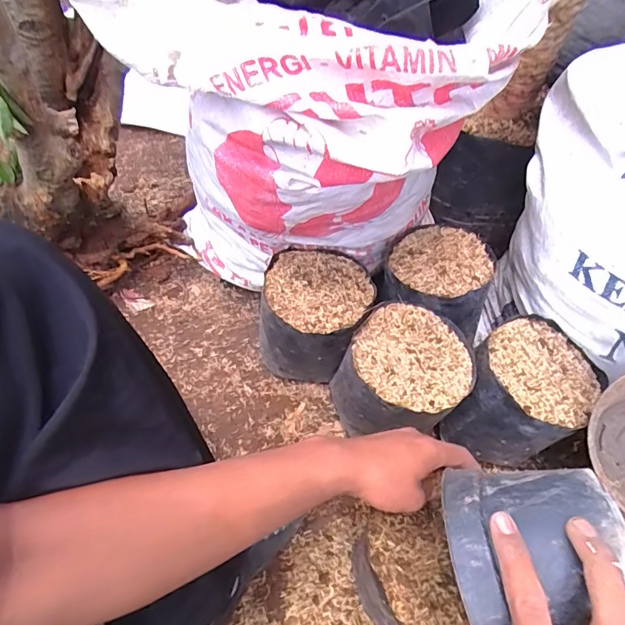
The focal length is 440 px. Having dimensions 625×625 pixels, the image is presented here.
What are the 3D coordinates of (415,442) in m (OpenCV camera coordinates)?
(0.095, 0.120, 0.407)

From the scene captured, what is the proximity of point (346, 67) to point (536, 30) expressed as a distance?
0.582 ft

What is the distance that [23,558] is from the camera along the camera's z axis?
262mm

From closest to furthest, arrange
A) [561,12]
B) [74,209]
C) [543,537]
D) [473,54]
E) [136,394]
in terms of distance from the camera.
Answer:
1. [543,537]
2. [136,394]
3. [473,54]
4. [561,12]
5. [74,209]

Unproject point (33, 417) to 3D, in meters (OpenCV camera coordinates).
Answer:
(-0.182, 0.069, 0.290)

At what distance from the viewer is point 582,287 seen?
1.817 feet

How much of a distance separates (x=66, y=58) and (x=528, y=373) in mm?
758

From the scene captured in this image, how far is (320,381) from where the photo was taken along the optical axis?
691 millimetres

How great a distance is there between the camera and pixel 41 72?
631 mm

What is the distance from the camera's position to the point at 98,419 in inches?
12.27

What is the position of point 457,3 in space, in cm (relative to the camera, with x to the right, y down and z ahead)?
(15.2, -32.3, 46.2)

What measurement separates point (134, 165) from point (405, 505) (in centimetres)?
93.1

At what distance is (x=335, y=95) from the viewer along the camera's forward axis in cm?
42.5

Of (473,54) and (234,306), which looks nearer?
(473,54)

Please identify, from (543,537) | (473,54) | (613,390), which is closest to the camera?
(543,537)

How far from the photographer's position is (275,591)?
1.789 ft

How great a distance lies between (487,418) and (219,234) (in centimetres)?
52.5

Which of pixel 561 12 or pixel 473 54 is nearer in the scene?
pixel 473 54

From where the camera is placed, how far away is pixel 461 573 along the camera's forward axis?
281 mm

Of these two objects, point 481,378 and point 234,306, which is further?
point 234,306

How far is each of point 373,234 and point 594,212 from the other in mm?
271

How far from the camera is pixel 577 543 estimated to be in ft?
0.840

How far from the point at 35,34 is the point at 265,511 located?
67.1cm
